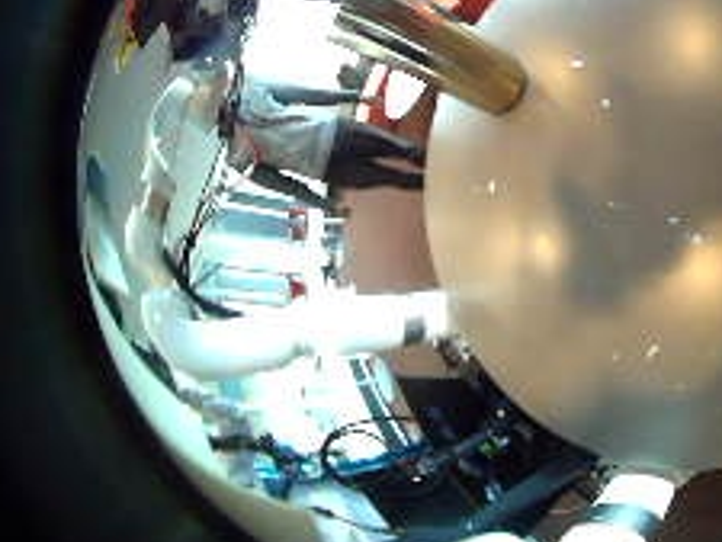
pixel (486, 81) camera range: 21 centimetres
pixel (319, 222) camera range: 503 centimetres
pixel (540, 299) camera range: 24 centimetres
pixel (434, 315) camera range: 45 centimetres
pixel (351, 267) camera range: 424 centimetres
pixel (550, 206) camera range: 21 centimetres
